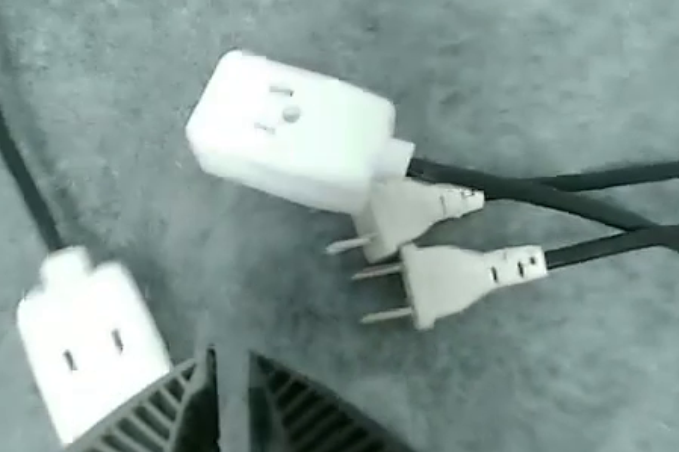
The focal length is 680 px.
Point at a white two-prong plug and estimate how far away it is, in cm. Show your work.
Pixel: (446, 278)
Endpoints: (450, 314), (451, 247)
Size in pixels = sqrt((451 - 450)^2 + (314 - 247)^2) = 67 px
True size ≈ 1.8 cm
Distance from the camera = focal length * true size / size in pixels = 680 * 1.8 / 67 = 18.3 cm
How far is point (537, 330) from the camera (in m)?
0.201
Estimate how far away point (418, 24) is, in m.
0.210
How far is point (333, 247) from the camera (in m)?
0.195
